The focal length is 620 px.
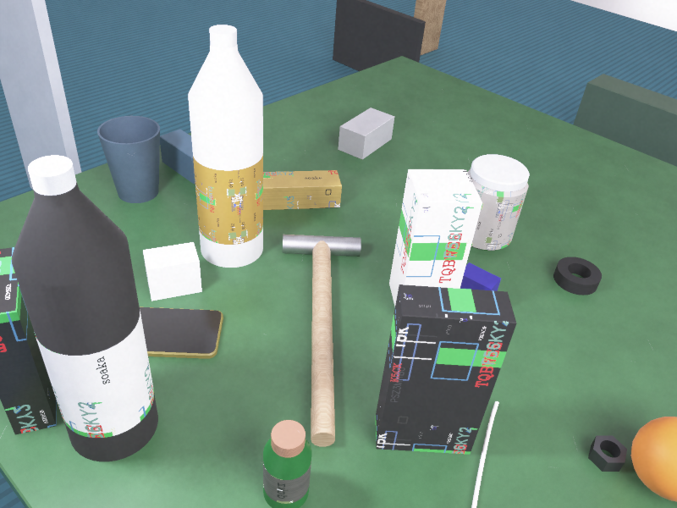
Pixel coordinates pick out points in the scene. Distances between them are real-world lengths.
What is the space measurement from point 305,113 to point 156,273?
0.580 m

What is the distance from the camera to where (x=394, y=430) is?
0.628 m

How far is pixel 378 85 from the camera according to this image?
1365 millimetres

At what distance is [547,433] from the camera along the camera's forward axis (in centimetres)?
68.1

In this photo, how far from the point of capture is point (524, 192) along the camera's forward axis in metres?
0.875

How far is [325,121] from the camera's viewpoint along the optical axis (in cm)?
121.5

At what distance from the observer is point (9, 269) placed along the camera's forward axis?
57.9 centimetres

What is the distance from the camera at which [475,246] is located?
92.3cm

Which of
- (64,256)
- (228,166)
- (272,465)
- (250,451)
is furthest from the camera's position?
(228,166)

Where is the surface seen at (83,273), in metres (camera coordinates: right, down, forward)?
(-0.194, 0.014, 0.474)

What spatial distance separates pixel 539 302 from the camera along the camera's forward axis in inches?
33.36

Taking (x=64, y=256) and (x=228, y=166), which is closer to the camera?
(x=64, y=256)

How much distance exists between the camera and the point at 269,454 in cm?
55.4

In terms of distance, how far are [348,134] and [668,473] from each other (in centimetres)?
72.3

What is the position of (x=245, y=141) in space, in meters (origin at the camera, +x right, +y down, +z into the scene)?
(-0.111, -0.134, 0.745)

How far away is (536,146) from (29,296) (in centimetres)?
97.9

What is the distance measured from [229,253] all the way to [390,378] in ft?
1.138

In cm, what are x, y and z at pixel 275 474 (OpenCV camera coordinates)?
(-5.6, 19.6, 55.3)

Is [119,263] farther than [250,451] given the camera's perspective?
No

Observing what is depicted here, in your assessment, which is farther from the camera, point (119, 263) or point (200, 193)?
point (200, 193)

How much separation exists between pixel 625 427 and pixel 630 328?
6.72 inches

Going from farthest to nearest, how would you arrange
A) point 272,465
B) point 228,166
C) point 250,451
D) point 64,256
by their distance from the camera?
point 228,166 > point 250,451 > point 272,465 > point 64,256

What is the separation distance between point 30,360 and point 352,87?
0.951 metres
